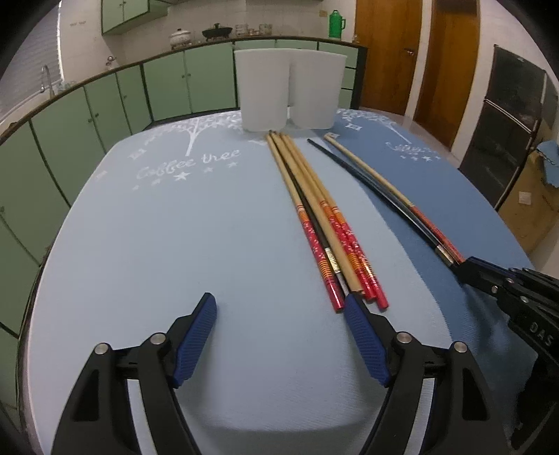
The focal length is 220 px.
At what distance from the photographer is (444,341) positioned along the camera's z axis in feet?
0.326

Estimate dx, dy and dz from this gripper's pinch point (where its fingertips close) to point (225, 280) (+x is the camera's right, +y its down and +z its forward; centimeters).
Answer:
(-3.5, -0.8, 0.2)

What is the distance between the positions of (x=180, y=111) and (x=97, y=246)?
2.212m

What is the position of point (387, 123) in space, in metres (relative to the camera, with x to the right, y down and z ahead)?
(0.216, -0.228, 0.344)

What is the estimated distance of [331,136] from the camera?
27.2cm

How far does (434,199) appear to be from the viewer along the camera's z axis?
0.636 feet

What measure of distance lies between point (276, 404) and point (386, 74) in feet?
9.915

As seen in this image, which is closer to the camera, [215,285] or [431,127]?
[215,285]

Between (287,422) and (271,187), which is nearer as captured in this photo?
(287,422)

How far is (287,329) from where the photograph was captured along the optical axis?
0.113 metres

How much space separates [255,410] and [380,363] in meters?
0.067

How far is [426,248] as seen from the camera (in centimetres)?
15.0

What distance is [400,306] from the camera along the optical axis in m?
0.120

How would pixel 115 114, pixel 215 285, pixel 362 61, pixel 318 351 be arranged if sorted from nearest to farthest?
pixel 318 351 < pixel 215 285 < pixel 115 114 < pixel 362 61

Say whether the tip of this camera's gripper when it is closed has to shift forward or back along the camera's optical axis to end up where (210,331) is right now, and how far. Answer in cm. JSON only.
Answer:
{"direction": "back", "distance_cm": 2.0}

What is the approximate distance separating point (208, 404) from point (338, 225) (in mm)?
146

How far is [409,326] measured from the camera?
0.363ft

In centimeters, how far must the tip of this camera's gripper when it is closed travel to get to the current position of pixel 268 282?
1.0

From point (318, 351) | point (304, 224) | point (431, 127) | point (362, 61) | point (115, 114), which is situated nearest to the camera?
point (318, 351)

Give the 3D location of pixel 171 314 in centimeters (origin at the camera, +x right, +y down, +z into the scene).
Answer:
(-6.7, 4.7, 11.5)

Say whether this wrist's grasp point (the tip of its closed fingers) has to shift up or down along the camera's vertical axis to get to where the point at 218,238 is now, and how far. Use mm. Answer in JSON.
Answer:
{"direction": "up", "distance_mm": 34}

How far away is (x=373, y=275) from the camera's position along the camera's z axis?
130 millimetres

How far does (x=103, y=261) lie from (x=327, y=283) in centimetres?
18.0

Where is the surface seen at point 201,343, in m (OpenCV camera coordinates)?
(-0.038, 0.051, 0.090)

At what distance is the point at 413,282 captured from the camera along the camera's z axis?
0.429 feet

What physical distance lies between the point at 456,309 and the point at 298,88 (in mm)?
307

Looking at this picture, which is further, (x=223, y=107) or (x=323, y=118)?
(x=223, y=107)
